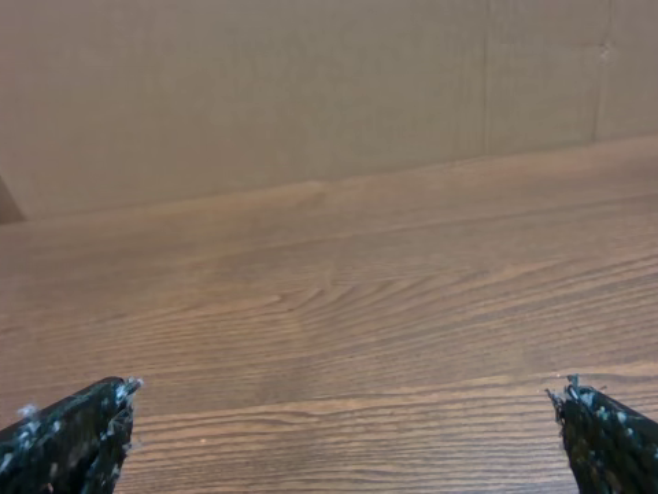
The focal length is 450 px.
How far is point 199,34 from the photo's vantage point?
1.771 ft

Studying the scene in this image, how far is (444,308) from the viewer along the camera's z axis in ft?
1.166

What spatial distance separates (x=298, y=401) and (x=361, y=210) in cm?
27.0

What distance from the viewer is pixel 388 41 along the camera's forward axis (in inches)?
20.95

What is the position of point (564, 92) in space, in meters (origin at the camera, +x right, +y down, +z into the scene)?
(0.300, -0.197, 0.550)

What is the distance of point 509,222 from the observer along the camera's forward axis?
1.451 ft

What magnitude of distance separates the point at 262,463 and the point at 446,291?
19.6 cm

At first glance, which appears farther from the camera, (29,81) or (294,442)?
(29,81)

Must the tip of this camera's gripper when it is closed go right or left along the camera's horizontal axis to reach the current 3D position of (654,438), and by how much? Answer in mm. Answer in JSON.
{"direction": "right", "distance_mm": 47}

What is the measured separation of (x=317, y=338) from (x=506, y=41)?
0.426 meters

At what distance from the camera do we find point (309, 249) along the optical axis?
0.471 meters

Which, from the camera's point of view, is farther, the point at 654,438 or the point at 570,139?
the point at 570,139

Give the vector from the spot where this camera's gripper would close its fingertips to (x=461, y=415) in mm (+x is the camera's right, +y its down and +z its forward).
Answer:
(77, 70, 175)

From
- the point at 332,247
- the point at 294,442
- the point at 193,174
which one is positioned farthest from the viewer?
the point at 193,174

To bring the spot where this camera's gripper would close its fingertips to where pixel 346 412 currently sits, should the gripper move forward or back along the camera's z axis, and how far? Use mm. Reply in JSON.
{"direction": "forward", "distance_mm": 194}

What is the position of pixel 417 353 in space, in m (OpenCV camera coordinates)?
(0.064, 0.077, 0.320)

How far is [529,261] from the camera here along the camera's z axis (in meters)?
0.385

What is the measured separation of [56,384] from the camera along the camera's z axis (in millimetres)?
363

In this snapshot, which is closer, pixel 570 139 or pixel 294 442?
pixel 294 442

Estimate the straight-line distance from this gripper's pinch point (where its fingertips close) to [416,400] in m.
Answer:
0.209

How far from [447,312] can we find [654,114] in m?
0.453

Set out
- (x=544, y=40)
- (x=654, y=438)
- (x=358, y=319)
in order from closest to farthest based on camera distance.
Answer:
(x=654, y=438) < (x=358, y=319) < (x=544, y=40)

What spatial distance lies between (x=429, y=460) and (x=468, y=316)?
0.124 meters

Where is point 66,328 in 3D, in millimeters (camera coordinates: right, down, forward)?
(-245, 76, 428)

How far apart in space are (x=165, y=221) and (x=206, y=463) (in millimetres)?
383

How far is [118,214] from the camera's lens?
639mm

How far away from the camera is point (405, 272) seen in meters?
0.405
